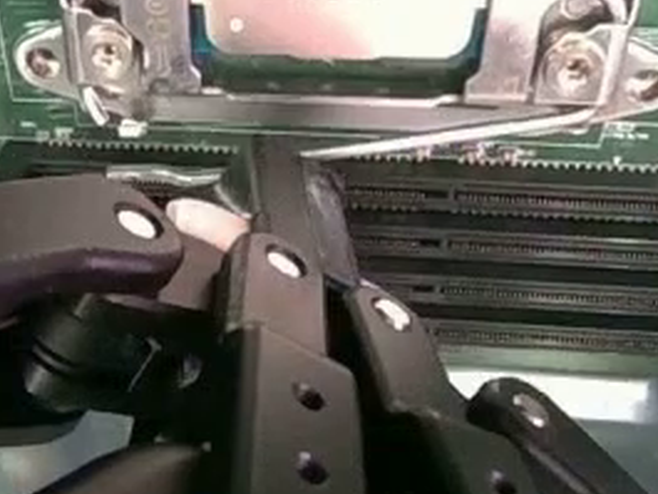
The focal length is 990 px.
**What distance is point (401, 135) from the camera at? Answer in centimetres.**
About 16.6 centimetres.

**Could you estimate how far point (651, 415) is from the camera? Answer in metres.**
Around 0.196 metres.

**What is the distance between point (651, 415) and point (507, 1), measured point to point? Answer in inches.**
Around 3.7 inches, point to point.

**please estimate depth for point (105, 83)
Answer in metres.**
Close to 0.154 metres.

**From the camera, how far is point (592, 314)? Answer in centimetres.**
Roughly 18.6 centimetres from the viewpoint.

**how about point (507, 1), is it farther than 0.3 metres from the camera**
No

